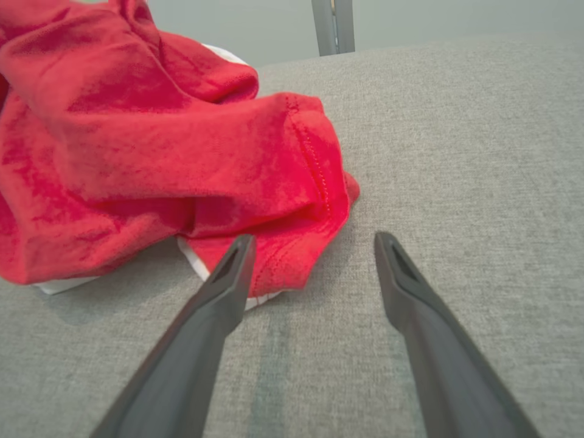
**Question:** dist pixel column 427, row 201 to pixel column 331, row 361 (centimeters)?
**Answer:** Around 8.9 centimeters.

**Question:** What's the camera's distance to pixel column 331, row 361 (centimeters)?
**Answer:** Maybe 11.2 centimeters.

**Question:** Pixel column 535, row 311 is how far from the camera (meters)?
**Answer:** The depth is 0.106 meters.

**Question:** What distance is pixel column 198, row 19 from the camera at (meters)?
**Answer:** I'd say 0.594 meters.

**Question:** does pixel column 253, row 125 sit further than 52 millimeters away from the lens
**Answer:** yes

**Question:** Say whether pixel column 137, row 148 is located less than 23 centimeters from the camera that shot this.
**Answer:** yes

